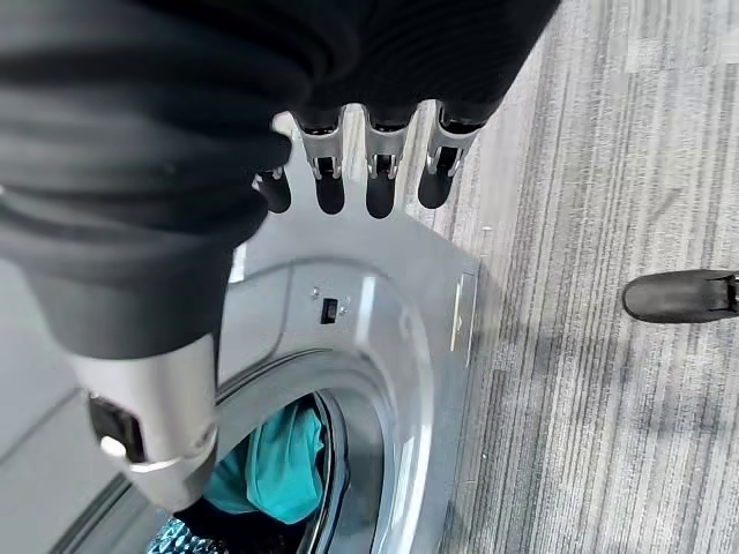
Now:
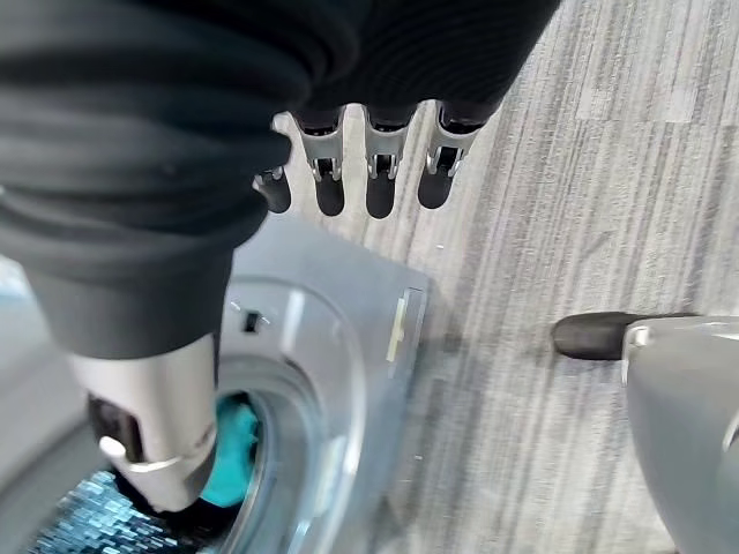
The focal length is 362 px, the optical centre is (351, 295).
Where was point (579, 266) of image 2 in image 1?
[648, 229]
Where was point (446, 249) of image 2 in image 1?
[494, 230]
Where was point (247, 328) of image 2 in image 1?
[324, 318]
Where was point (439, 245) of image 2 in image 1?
[485, 226]
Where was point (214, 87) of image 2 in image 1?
on the gripper
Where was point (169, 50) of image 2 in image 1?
on the gripper
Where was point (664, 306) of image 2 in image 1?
out of view
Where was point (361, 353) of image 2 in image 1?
[427, 344]
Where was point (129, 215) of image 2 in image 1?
on the gripper
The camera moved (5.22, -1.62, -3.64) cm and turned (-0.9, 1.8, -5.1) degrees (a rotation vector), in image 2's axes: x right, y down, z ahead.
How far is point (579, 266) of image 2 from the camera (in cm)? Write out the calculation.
Match in image 1: (648, 229)
Lens distortion: small
Corrected for the turn = (648, 229) rotated by (0.9, -1.8, 5.1) degrees = (635, 250)
Shift in x = 635 - 579 = 56 px
Pixels from centre = 635 - 351 = 284 px
Depth = (focal length * move right - pixels from centre * move ahead) / shift = (362 * 5.22 - 284 * (-3.64)) / 56 = (1889.64 - (-1033.76)) / 56 = 2923.4 / 56 = 52.2 cm
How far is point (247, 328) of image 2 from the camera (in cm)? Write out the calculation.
Match in image 1: (324, 318)
Lens distortion: small
Corrected for the turn = (324, 318) rotated by (0.9, -1.8, 5.1) degrees = (311, 309)
Shift in x = 311 - 247 = 64 px
Pixels from centre = 311 - 351 = -40 px
Depth = (focal length * move right - pixels from centre * move ahead) / shift = (362 * 5.22 - (-40) * (-3.64)) / 64 = (1889.64 - 145.6) / 64 = 1744.04 / 64 = 27.3 cm
